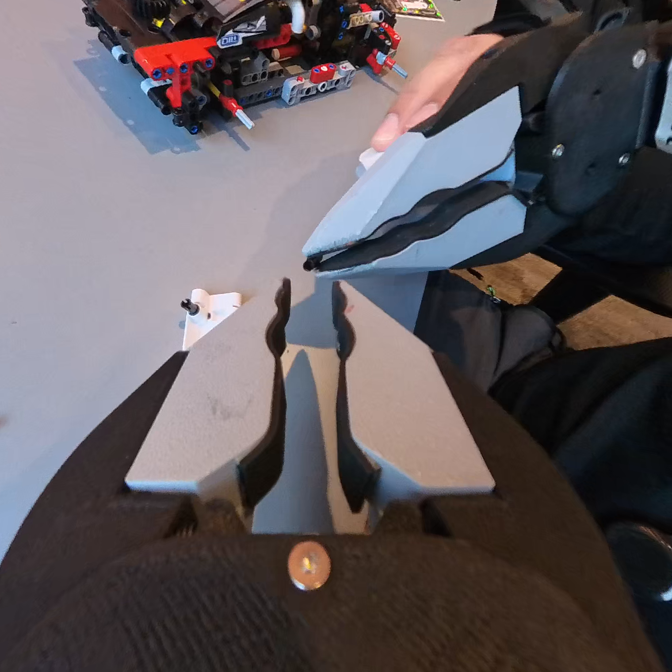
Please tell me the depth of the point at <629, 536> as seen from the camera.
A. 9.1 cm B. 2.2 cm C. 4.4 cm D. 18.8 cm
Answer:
D
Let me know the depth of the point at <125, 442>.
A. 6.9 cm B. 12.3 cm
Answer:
A
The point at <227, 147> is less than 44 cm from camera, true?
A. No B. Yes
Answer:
B
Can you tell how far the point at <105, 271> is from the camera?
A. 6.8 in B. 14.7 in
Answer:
A
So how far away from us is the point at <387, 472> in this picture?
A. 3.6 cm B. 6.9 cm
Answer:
B
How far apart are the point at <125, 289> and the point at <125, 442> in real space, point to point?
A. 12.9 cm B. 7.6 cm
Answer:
A
